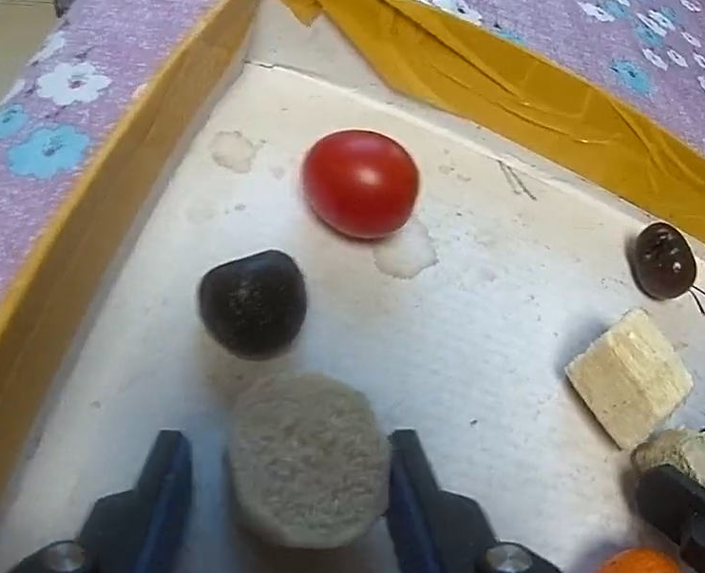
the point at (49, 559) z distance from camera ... 7 centimeters
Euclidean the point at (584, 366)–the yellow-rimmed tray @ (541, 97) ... 9 centimeters
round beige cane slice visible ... yes
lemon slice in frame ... no
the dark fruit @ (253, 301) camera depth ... 13 centimeters
